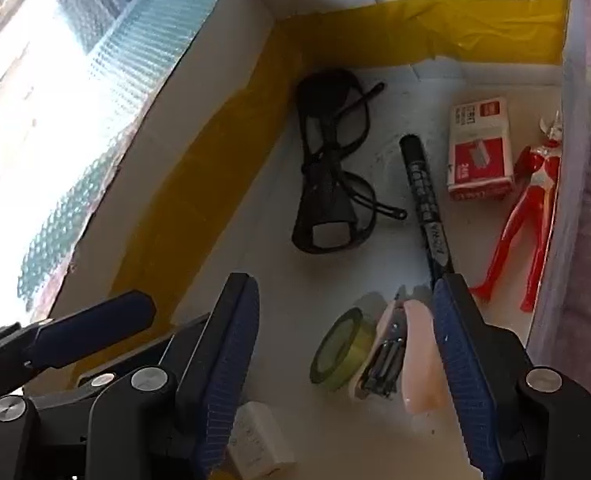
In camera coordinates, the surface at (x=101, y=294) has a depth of 26.5 cm.
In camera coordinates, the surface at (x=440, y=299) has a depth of 11.4 cm.
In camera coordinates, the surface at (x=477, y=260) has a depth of 25.9 cm.
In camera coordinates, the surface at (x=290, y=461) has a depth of 26.1 cm.
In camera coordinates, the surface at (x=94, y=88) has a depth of 63.9 cm.
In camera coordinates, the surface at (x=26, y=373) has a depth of 17.6 cm.
